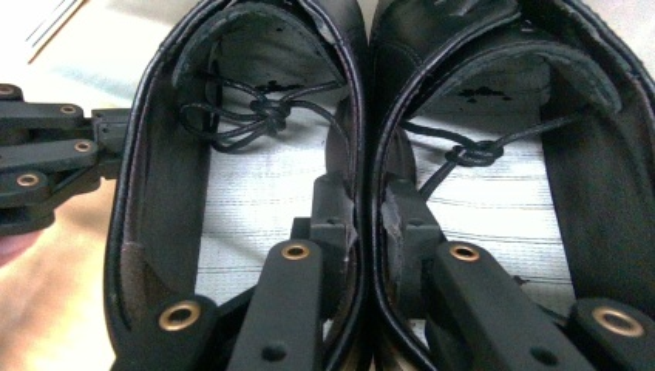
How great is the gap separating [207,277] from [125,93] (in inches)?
6.15

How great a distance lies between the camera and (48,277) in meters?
0.198

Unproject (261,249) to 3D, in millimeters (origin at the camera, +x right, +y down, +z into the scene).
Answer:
(-36, 36, 187)

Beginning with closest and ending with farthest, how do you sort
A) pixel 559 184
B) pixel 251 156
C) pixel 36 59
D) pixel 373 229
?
pixel 373 229 → pixel 559 184 → pixel 251 156 → pixel 36 59

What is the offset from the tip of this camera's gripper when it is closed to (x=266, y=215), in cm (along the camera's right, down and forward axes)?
(-4.4, 1.1, 8.1)

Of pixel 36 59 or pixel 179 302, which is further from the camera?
pixel 36 59

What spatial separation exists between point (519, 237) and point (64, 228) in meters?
0.269

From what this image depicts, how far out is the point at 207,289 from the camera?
0.588ft

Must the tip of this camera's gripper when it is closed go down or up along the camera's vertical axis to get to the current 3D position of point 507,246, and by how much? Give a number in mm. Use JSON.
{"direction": "down", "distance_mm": 25}

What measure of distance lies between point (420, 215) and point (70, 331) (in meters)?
0.209

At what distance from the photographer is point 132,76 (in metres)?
0.251

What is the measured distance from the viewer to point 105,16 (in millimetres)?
281

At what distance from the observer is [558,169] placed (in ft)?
0.569

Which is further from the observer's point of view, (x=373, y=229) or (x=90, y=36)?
(x=90, y=36)

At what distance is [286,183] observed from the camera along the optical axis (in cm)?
19.8

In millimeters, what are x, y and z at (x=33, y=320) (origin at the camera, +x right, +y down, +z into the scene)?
(-167, 77, 189)

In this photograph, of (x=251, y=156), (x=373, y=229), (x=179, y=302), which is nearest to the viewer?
(x=179, y=302)

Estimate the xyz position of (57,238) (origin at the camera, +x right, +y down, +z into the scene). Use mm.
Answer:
(-168, 33, 208)

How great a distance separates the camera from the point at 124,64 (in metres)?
0.257

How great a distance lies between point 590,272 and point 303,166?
15.0cm

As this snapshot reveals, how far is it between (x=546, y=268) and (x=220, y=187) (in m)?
0.182

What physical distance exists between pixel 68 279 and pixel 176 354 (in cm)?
19.8

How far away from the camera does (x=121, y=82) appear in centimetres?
24.9

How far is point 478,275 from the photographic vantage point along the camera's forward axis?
6.4 cm

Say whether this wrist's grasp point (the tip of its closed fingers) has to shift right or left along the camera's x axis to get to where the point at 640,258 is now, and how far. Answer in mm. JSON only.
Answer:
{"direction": "right", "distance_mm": 92}

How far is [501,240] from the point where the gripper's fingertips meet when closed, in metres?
0.105

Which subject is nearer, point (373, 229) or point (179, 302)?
point (179, 302)
